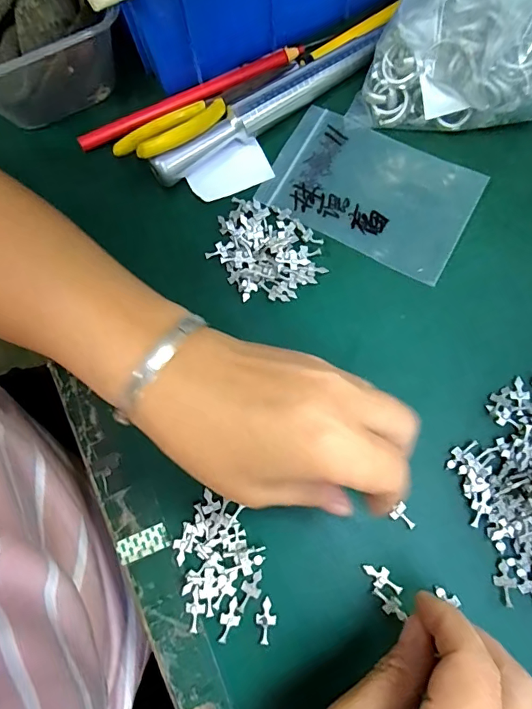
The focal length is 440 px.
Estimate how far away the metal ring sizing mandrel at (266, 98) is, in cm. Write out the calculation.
Opposite edges: (153, 170), (380, 34)
Physical size across the view ~ 17.0 cm
Size in the image = sqrt((380 - 153)**2 + (170 - 34)**2) = 265 px
Distance = focal length * physical size / size in the image = 440 * 17.0 / 265 = 28.2 cm
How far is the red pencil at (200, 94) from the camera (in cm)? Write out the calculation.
Opposite edges: (80, 145), (302, 48)
Physical size across the view ~ 16.0 cm
Size in the image = sqrt((302 - 80)**2 + (145 - 48)**2) = 242 px
Distance = focal length * physical size / size in the image = 440 * 16.0 / 242 = 29.1 cm
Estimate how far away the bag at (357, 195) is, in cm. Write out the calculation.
Opposite edges: (282, 146), (461, 235)
Physical size across the view ~ 12.6 cm
Size in the image = sqrt((461 - 282)**2 + (235 - 146)**2) = 200 px
Distance = focal length * physical size / size in the image = 440 * 12.6 / 200 = 27.7 cm
